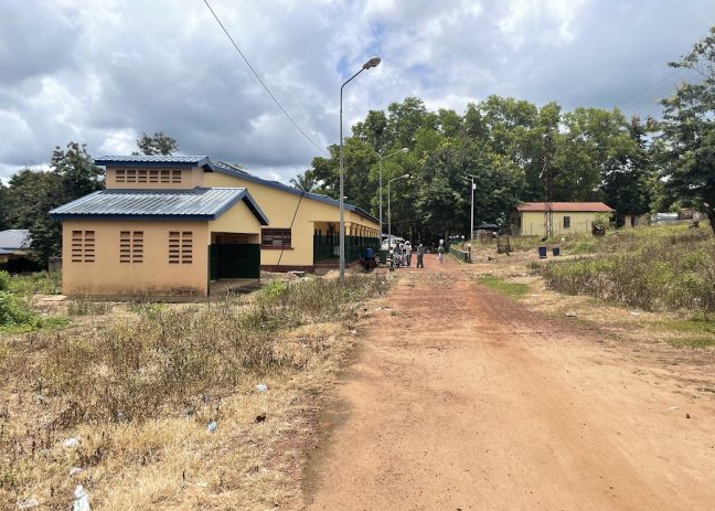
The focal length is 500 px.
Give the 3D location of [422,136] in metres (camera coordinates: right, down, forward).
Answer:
(9.63, -17.82, 74.03)

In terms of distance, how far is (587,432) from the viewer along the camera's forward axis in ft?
16.5

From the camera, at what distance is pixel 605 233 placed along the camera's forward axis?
41.3m

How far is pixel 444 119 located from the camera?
7943 cm

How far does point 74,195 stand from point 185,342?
106 ft

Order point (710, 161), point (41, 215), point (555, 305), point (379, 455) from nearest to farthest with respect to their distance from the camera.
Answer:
point (379, 455)
point (555, 305)
point (710, 161)
point (41, 215)

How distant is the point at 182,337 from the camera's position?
30.7ft

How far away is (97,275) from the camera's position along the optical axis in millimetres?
17295

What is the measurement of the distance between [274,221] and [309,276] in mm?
4382

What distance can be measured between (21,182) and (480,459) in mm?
71873

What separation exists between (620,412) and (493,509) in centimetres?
273

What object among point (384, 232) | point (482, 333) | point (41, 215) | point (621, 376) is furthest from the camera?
point (384, 232)

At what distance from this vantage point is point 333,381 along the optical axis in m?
6.83

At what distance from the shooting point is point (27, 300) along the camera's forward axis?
52.1 feet

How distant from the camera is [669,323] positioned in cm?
1041

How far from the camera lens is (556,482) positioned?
159 inches

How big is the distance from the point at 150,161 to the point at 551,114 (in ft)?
218

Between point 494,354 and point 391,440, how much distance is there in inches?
160

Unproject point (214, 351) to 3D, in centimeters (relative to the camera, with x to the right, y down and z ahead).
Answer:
(-238, 160, 829)

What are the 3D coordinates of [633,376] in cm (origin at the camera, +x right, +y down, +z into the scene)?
(385, 169, 698)

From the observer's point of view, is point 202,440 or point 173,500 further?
point 202,440

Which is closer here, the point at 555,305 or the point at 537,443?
the point at 537,443
